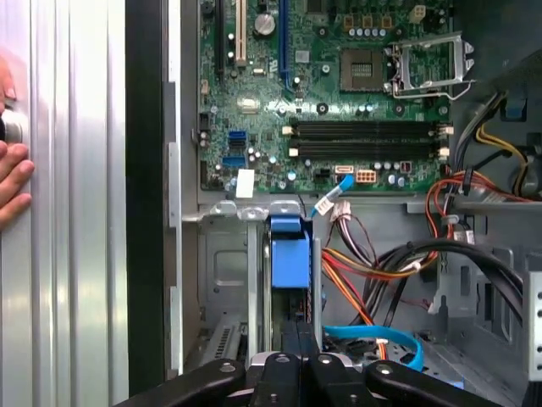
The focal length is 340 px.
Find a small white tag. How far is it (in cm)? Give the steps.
Position in the image: (246, 175)
Edge pixels: (244, 197), (246, 168)
Span in the image = sqrt((246 - 244)^2 + (197 - 168)^2) = 29 px
Physical span ≈ 2.4 cm
Depth = focal length * physical span / span in the image = 340 * 2.4 / 29 = 28.1 cm
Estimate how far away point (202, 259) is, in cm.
34.1
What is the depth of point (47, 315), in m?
0.348
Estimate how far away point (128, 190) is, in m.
0.171
